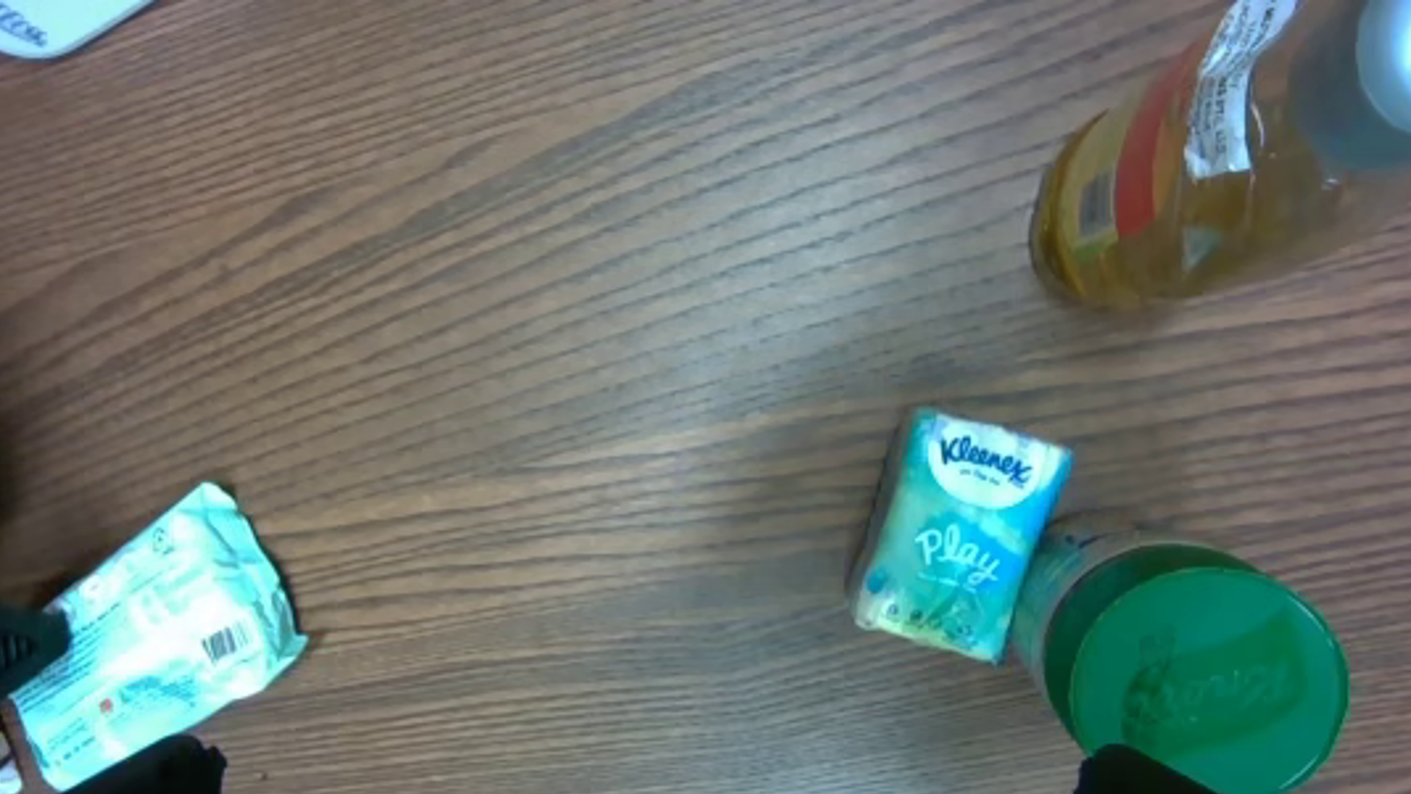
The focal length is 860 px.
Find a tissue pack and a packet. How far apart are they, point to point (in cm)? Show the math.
Tissue pack: pixel (971, 484), depth ≈ 26.6 cm
Packet: pixel (180, 615), depth ≈ 33.5 cm
Difference in the image plane ≈ 29.2 cm
Depth difference = 33.5 - 26.6 = 6.9 cm
Straight-line distance = √(difference in the image plane² + depth difference²) = √(29.2² + 6.9²) = 30.0 cm
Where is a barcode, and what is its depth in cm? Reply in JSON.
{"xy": [1101, 188], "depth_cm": 22.0}
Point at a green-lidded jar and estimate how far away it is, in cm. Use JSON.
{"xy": [1182, 655], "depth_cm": 21.4}
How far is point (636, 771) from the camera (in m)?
0.330
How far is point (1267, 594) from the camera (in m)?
0.210
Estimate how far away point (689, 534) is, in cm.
31.5
